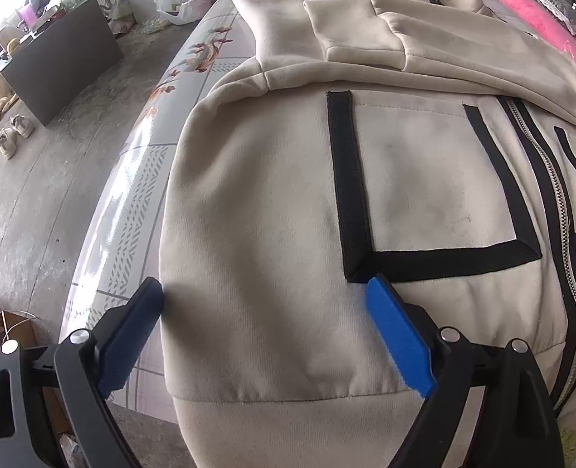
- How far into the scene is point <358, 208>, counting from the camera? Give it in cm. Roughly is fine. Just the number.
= 14
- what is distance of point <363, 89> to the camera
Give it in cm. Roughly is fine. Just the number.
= 17
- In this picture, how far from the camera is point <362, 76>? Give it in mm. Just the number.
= 166
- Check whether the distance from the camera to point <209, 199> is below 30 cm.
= Yes
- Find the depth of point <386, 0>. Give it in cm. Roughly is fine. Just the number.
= 20
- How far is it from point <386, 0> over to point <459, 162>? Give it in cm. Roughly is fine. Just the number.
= 20
